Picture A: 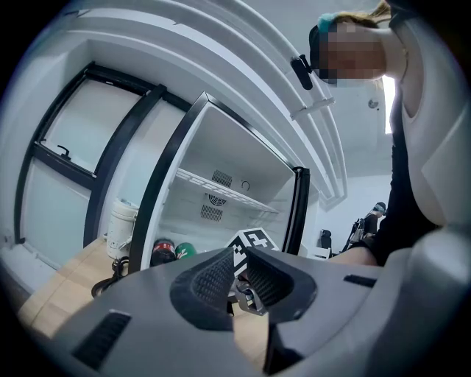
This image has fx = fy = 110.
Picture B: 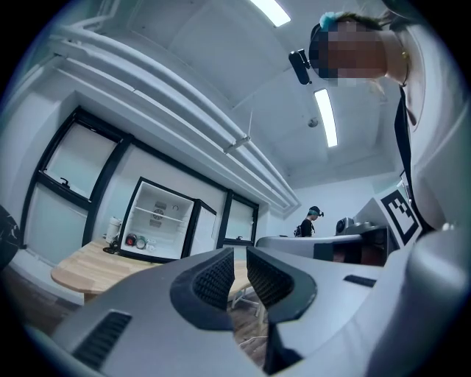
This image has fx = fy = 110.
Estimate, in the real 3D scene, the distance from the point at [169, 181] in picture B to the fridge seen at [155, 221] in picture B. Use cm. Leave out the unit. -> 72.7
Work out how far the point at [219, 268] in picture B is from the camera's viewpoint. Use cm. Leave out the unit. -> 7.8
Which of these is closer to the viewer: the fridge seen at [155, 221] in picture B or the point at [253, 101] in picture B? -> fridge seen at [155, 221] in picture B
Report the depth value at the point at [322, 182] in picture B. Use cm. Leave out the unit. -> 254.2
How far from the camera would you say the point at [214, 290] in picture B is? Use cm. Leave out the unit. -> 6.8
